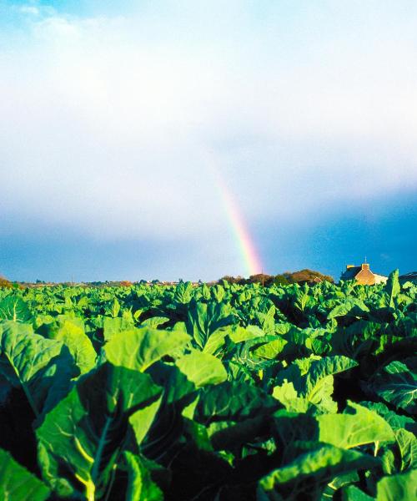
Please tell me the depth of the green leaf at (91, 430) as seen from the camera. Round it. 1.8 m
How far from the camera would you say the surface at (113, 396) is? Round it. 1.8 m
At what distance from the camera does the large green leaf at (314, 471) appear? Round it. 1.8 m
